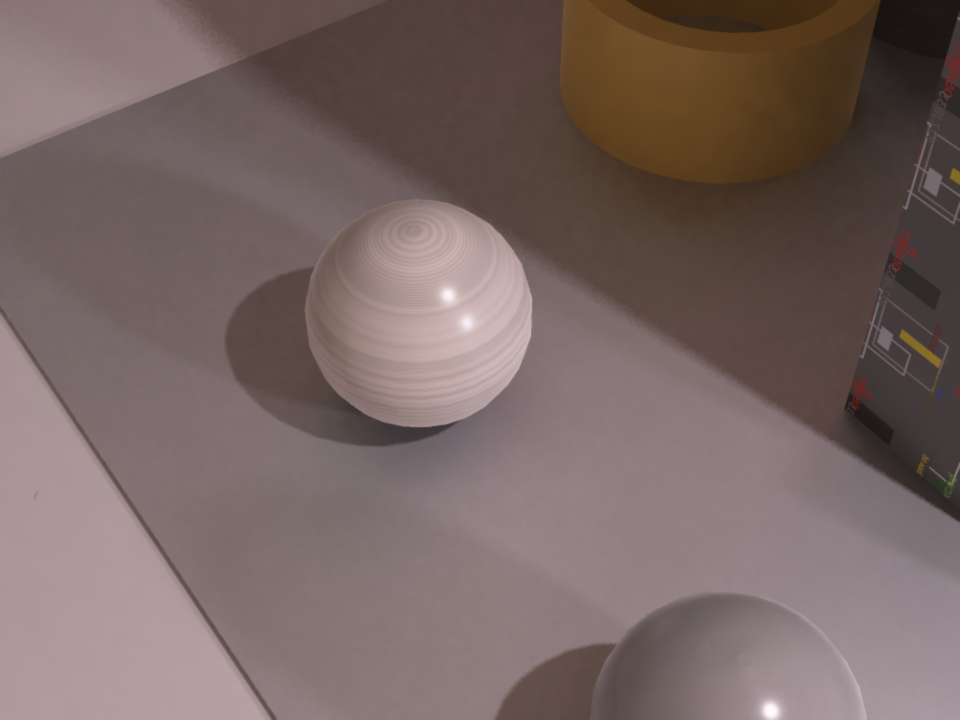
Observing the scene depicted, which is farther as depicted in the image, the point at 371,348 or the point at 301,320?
the point at 301,320

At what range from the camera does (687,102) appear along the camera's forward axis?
0.41 metres

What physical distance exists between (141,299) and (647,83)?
15.7 cm

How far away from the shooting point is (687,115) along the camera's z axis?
16.48 inches

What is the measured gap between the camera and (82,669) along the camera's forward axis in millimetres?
331

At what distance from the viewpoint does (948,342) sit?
0.33m

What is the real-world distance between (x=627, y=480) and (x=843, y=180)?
0.13 metres

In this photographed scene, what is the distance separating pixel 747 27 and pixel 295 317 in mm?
194

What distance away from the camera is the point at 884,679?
1.070 feet

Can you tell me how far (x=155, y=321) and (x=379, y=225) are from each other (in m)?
0.09

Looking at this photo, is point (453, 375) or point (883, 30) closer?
point (453, 375)

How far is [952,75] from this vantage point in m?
0.29

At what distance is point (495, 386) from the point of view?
0.35 metres

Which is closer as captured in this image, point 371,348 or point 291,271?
point 371,348

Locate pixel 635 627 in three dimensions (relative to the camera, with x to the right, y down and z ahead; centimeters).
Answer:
(3.1, 5.3, 28.8)

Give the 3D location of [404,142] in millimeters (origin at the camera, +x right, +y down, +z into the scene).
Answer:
(-23, -68, 449)

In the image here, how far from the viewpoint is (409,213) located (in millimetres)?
346
